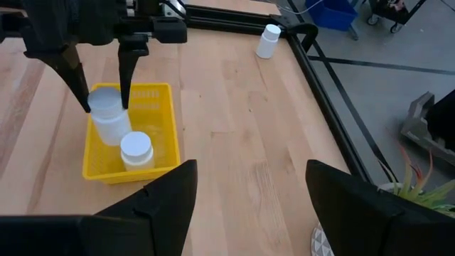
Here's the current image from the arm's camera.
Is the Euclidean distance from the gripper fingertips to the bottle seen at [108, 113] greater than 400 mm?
no

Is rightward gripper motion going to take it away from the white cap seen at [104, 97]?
yes

